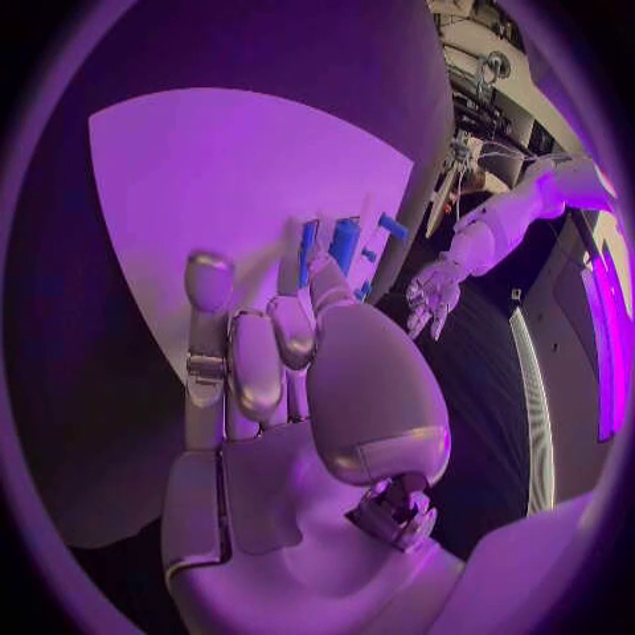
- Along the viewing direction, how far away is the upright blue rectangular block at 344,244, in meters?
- Close to 0.159m.
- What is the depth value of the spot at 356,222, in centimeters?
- It's 16.6cm away.
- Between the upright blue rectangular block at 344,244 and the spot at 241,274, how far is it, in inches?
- Estimated: 3.7in.
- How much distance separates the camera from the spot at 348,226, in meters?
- 0.154m, roughly.
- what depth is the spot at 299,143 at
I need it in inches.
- It's about 3.9in away.
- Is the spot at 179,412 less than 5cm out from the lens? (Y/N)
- N
